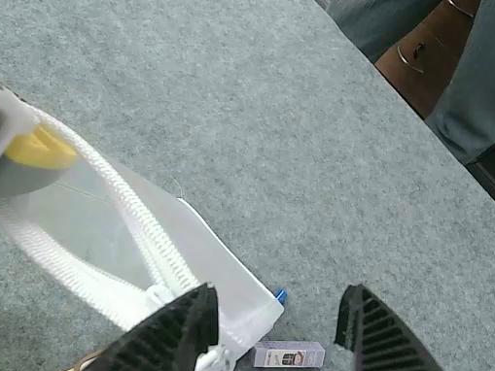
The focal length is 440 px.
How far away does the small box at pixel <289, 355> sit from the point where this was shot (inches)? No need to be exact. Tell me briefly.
Its depth is about 14 in.
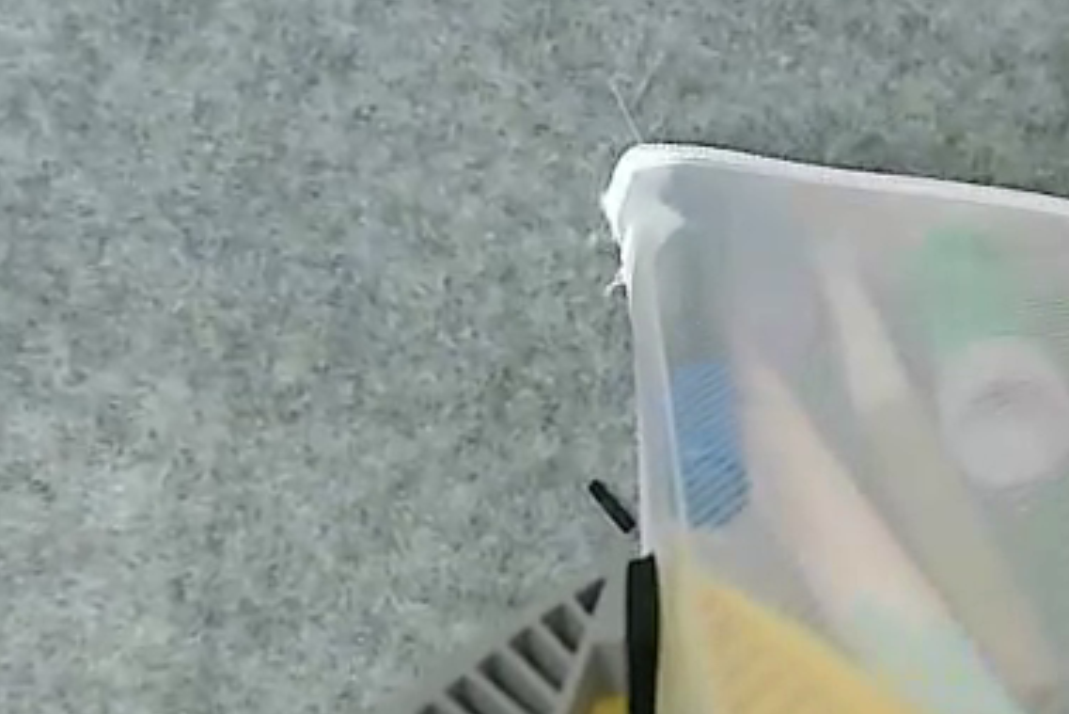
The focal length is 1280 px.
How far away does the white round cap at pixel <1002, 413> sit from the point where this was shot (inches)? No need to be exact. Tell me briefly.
Its depth is about 8 in.
